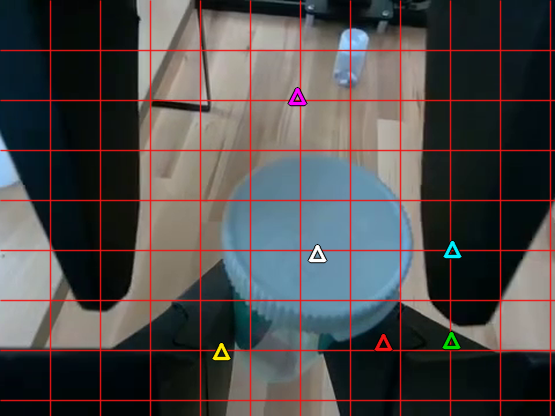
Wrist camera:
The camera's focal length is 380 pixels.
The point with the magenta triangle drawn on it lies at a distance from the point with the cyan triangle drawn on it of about 17.6 inches.
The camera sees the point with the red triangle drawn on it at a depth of 2.5 inches.
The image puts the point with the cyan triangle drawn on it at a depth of 2.5 inches.
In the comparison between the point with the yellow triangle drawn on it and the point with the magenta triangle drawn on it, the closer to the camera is the point with the yellow triangle drawn on it.
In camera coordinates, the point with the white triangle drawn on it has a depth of 2.4 inches.
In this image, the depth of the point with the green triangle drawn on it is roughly 2.5 inches.
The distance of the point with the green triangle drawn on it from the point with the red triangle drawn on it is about 0.4 inches.
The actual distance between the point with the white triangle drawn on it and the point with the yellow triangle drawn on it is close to 1.1 inches.
